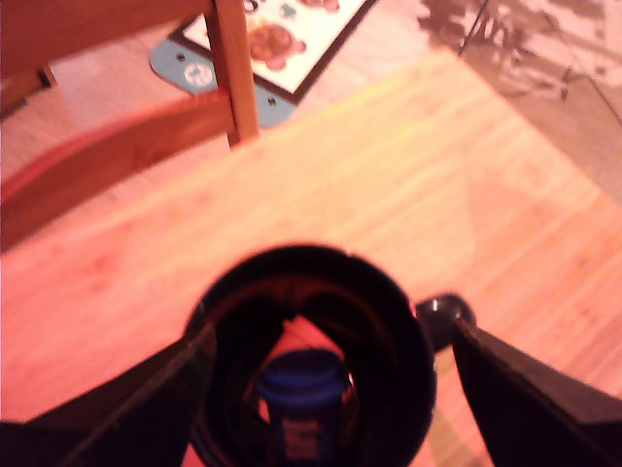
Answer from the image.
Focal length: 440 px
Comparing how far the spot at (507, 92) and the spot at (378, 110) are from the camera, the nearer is the spot at (378, 110).
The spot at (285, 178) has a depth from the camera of 0.282 metres.
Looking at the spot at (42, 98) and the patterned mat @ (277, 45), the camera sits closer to the spot at (42, 98).
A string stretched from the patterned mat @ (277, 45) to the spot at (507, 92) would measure 0.775 metres.
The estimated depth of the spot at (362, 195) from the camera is 0.284 metres.
